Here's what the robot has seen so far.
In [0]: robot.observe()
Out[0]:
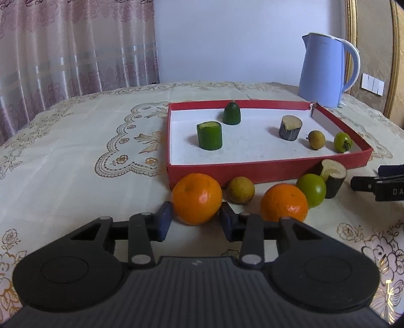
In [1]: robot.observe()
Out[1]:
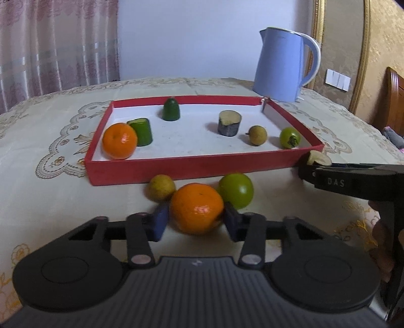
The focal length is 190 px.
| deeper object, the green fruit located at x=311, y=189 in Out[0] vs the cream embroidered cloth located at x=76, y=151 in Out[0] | the cream embroidered cloth |
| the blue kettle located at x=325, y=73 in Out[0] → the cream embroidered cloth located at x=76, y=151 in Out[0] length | 64.6cm |
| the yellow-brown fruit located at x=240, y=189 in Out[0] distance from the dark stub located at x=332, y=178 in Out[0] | 10.3cm |
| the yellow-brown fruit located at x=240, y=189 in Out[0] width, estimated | 2.7cm |
